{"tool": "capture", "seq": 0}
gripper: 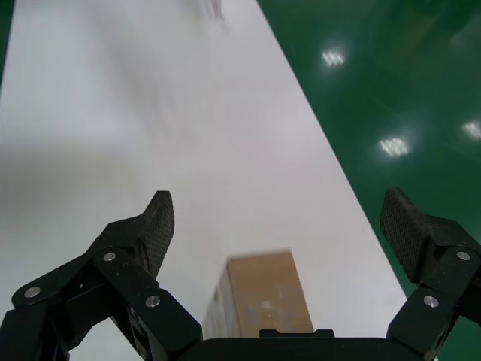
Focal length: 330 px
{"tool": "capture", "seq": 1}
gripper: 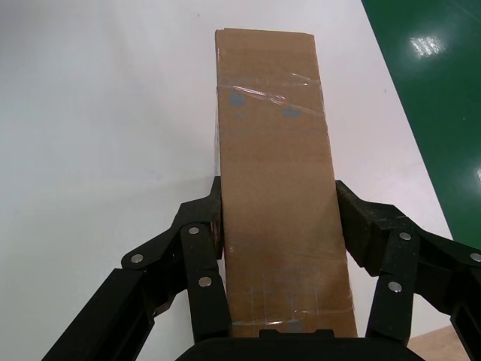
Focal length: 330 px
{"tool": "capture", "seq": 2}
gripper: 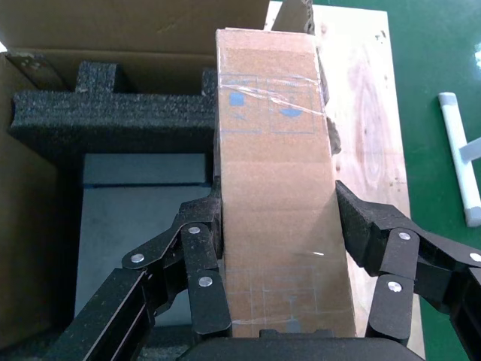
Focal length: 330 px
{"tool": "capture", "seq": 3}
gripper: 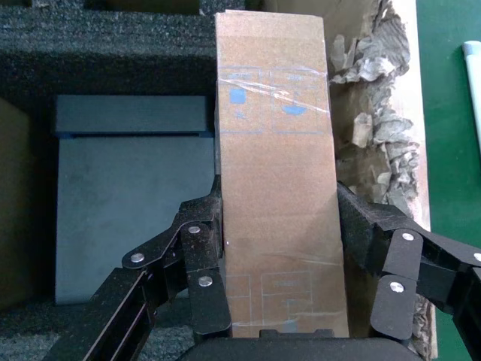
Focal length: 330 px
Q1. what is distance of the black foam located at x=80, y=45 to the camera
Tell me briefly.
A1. Maybe 11.1 inches.

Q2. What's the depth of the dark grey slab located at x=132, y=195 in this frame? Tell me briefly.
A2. 14.5 inches, roughly.

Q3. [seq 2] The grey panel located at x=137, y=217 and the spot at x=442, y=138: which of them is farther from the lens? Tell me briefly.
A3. The spot at x=442, y=138 is the more distant one.

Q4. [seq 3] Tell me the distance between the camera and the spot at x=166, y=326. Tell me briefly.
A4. About 10.3 inches.

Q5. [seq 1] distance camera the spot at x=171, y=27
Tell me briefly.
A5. The camera is 16.9 inches from the spot at x=171, y=27.

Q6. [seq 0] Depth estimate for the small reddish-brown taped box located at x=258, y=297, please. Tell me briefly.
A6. Roughly 8.9 inches from the viewpoint.

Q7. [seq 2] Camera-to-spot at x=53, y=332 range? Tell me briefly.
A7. Approximately 16.5 inches.

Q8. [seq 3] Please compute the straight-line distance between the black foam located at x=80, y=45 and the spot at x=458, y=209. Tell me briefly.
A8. I get 49.0 inches.

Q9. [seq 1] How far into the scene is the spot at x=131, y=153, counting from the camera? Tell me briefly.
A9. The depth is 14.8 inches.

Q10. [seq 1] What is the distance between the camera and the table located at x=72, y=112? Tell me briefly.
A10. Maybe 15.2 inches.

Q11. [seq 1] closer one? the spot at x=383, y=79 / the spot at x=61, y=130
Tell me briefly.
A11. Pretty sure it's the spot at x=61, y=130.

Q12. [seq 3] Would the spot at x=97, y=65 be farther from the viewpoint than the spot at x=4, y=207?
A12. no

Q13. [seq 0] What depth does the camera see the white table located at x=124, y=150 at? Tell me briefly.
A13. That's 21.9 inches.

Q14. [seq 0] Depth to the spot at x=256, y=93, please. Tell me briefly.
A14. I'd say 26.4 inches.

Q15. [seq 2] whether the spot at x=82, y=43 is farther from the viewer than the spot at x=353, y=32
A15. no

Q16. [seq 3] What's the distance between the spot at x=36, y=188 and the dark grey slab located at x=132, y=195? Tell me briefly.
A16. It comes to 5.3 inches.

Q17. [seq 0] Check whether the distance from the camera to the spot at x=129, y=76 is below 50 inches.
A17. yes

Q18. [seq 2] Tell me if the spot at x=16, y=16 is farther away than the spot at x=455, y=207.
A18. no

